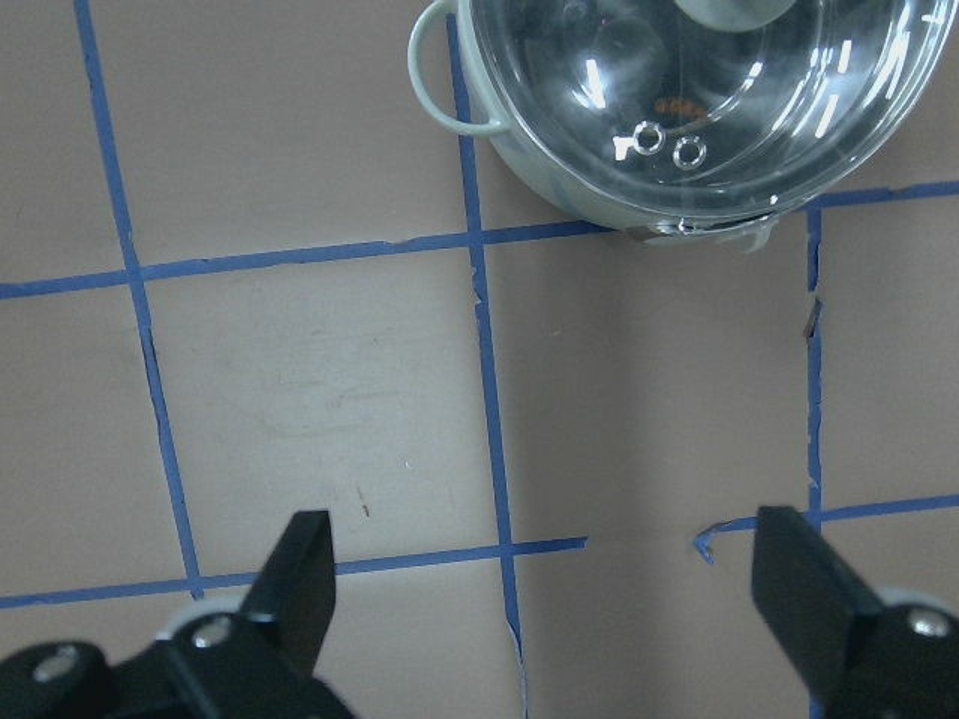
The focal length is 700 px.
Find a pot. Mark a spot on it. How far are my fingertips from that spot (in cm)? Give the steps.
Where the fingertips would meet: at (542, 527), depth ≈ 15.9 cm
Pot: at (678, 120), depth ≈ 43.7 cm
Ahead = object depth - fingertip depth = 43.7 - 15.9 = 27.8 cm
Right of the fingertips ≈ 10.5 cm
Down from the fingertips ≈ -18.6 cm
Total distance = √(ahead² + right² + down²) = √(27.8² + 10.5² + (-18.6)²) = 35.1 cm
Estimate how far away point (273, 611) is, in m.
0.11
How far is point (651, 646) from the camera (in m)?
0.56
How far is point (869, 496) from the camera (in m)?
0.54
